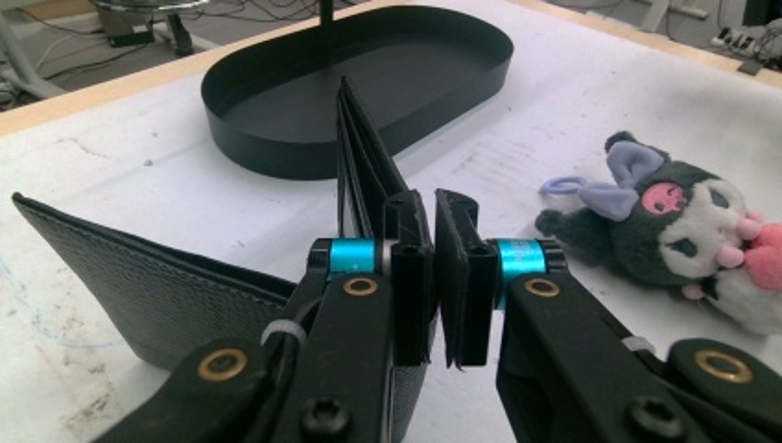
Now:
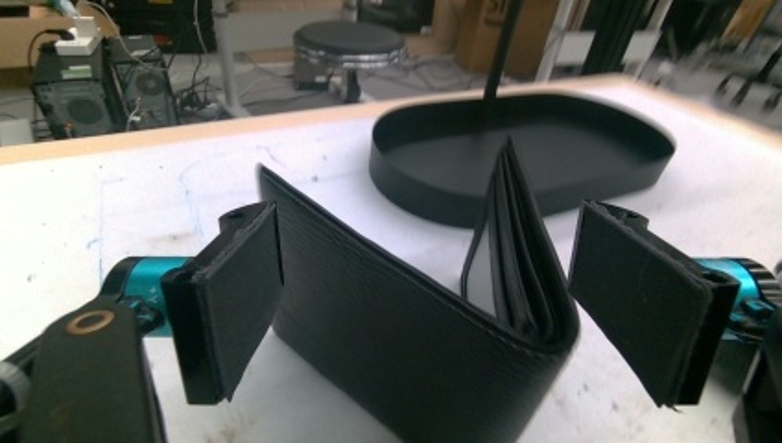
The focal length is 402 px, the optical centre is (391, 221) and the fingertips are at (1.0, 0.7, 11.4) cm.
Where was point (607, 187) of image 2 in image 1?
[463, 98]
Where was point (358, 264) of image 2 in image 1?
[187, 290]
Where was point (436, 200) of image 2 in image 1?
[292, 156]
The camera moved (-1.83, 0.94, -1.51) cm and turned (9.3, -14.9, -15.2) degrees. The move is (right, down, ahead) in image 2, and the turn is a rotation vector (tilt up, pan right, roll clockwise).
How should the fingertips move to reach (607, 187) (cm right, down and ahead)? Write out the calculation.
In image 1: (463, 98)
Lens distortion: small, but there's too little parallax to triangulate reliably
Depth by eye ≈ 31.7 cm
Right of the camera ≈ 17.2 cm
Down from the camera ≈ -2.7 cm
From the fingertips = (right, down, depth) - fingertips = (17.2, -2.7, 31.7) - (1.0, 0.7, 11.4) = (16.2, -3.4, 20.3) cm
Between the fingers? no
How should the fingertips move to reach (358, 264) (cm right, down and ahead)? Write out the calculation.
In image 1: (187, 290)
Lens distortion: small
Without the rotation = (187, 290) rotated by (-9.3, 14.9, 15.2) degrees = (283, 309)
Shift in x = 283 - 358 = -75 px
Pixels from centre = 283 - 391 = -108 px
Depth = (focal length * move right - pixels from centre * move ahead) / shift = (402 * (-1.83) - (-108) * (-1.51)) / (-75) = (-735.66 - 163.08) / (-75) = -898.74 / (-75) = 12.0 cm
Right of the camera = (x - centre x) * depth / focal length = (358 - 391) * 12.0 / 402 = -1.0 cm
Down from the camera = (y - centre y) * depth / focal length = (264 - 221) * 12.0 / 402 = 1.3 cm
From the fingertips = (right, down, depth) - fingertips = (-1.0, 1.3, 12.0) - (1.0, 0.7, 11.4) = (-2.0, 0.6, 0.6) cm
Between the fingers? yes
